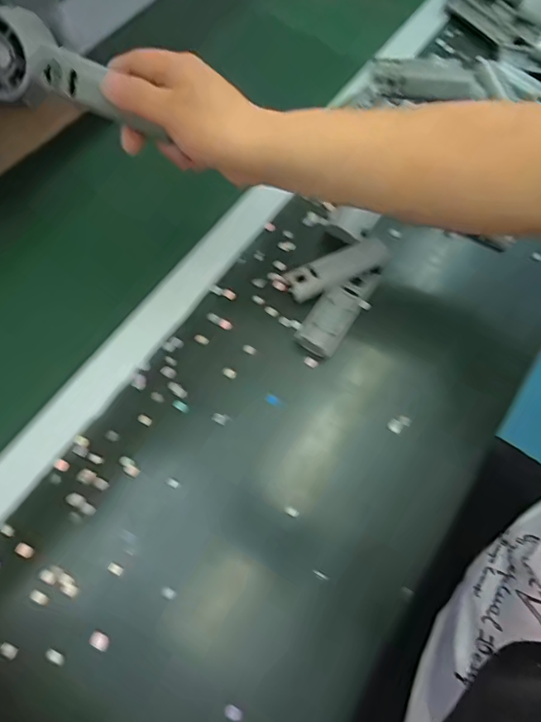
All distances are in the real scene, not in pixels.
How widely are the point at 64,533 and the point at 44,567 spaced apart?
2.7 centimetres

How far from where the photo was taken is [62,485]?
39.2cm

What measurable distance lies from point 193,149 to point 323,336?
0.640 feet

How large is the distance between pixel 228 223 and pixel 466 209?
0.262 meters

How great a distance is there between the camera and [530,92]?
56.4 centimetres

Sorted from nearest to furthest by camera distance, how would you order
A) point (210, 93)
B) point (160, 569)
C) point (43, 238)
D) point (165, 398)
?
point (210, 93)
point (160, 569)
point (165, 398)
point (43, 238)

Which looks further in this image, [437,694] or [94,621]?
[437,694]

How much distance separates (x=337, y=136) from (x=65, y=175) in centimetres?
45.1

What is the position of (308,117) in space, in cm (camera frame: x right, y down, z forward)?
(2.7, -17.3, 33.1)

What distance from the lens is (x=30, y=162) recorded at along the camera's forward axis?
604mm

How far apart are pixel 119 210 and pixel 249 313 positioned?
0.330 metres

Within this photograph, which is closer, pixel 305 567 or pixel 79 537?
pixel 79 537

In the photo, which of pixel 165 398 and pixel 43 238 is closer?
pixel 165 398

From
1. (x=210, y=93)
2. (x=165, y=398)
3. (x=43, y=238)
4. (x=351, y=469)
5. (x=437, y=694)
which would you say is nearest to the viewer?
(x=210, y=93)

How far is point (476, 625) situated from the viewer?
16.11 inches

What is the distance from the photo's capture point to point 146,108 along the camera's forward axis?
1.118 feet

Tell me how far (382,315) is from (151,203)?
1.187ft

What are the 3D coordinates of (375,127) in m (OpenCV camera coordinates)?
(0.073, -0.164, 0.325)

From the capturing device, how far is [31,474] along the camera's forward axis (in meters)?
0.418

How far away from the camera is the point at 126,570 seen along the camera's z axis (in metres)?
0.369

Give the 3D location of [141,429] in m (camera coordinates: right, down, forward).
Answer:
(-0.113, 0.059, 0.410)

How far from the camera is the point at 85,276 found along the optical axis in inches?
28.15

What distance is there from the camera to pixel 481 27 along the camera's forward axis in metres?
0.613
